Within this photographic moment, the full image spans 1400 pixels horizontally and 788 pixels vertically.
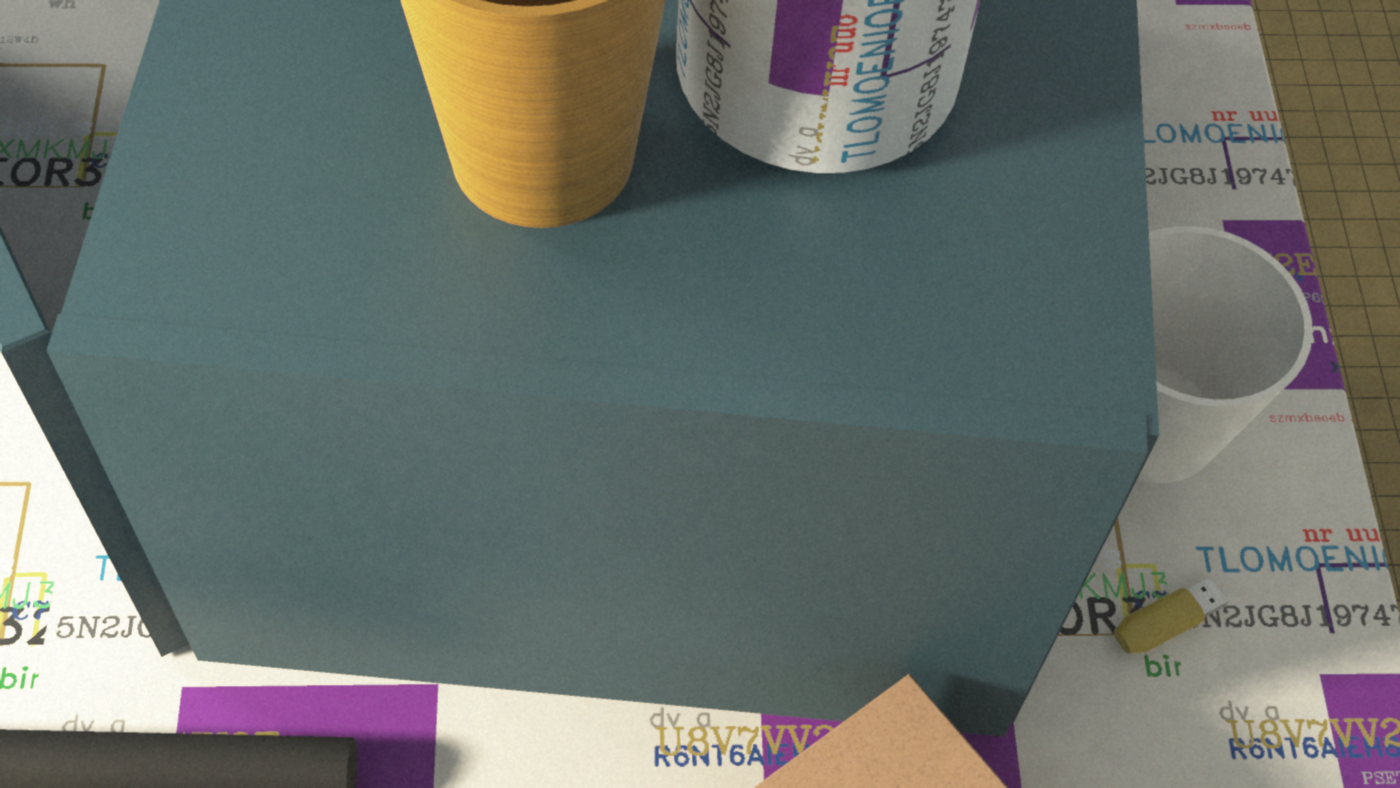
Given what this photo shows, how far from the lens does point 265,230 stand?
52.7cm

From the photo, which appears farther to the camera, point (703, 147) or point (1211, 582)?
point (1211, 582)

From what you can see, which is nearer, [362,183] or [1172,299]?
[362,183]

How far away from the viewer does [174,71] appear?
0.556 metres

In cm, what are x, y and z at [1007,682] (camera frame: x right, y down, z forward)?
(10.6, 10.0, 64.1)

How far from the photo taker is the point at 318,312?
514 mm

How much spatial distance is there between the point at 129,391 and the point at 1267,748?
0.425 m

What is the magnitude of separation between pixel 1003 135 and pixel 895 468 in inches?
4.36

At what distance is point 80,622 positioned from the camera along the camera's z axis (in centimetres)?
69.2

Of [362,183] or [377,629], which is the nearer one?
[362,183]

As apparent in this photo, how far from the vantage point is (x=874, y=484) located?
20.81 inches

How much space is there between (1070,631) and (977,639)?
4.19 inches

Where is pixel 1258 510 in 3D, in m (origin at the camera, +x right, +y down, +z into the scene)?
(0.222, 0.046, 0.737)

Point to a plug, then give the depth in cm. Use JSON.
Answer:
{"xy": [1169, 616], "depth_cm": 70.1}

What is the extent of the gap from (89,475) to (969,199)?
28.0 centimetres

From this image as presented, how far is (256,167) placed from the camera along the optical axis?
539 millimetres

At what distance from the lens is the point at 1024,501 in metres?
0.530

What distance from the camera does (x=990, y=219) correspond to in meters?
0.540
